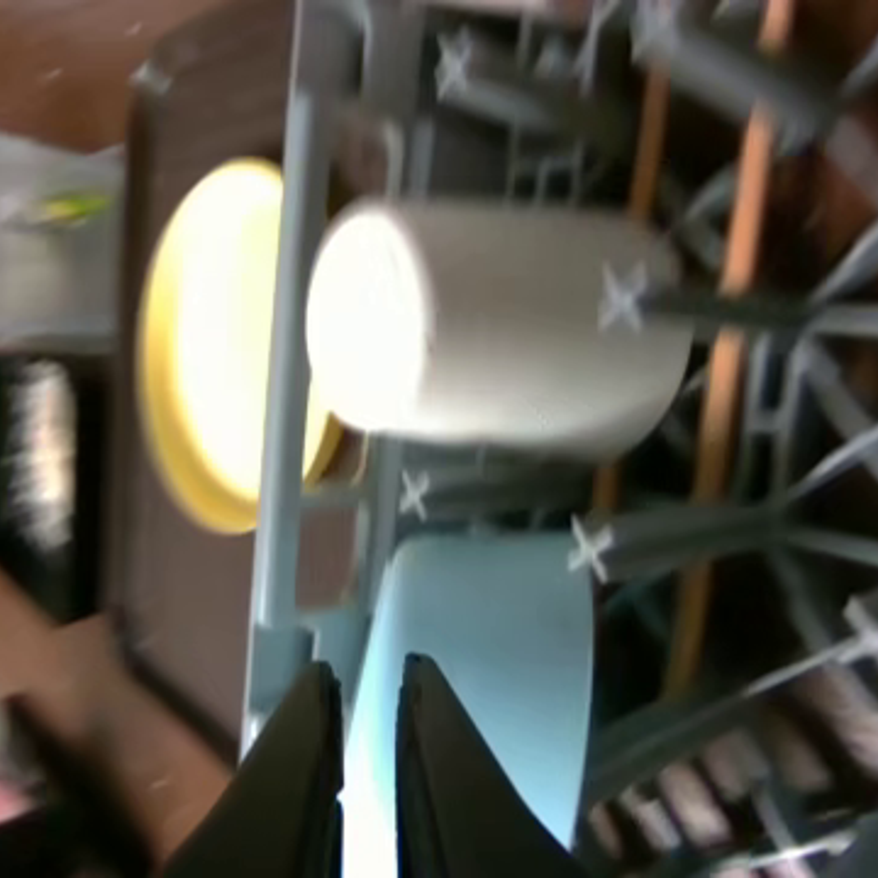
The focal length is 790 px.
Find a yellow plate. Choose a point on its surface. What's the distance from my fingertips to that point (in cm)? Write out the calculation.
Where the fingertips would meet: at (349, 726), depth ~ 9.5 cm
Yellow plate: at (203, 354), depth ~ 45.6 cm
Ahead = object depth - fingertip depth = 45.6 - 9.5 = 36.1 cm
Right of the fingertips ~ -8.5 cm
Down from the fingertips ~ -8.1 cm
Straight-line distance = sqrt(ahead**2 + right**2 + down**2) = sqrt(36.1**2 + (-8.5)**2 + (-8.1)**2) = 38.0 cm
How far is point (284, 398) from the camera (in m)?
0.235
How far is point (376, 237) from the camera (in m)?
0.189
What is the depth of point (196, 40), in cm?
45.9
